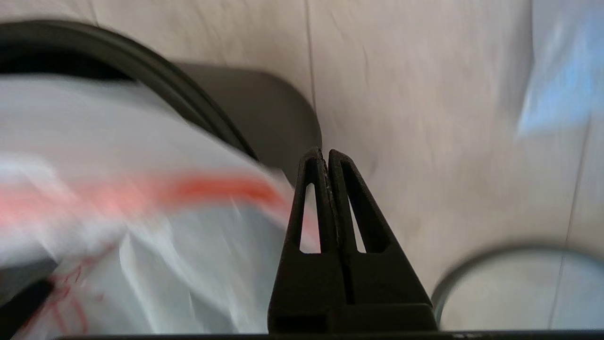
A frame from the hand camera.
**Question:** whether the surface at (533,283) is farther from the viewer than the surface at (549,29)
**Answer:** yes

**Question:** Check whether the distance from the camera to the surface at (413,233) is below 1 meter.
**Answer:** yes

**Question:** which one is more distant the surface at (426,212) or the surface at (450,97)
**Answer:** the surface at (426,212)

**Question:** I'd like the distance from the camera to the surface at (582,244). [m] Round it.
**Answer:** 0.36 meters

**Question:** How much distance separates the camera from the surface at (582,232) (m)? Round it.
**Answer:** 0.36 meters

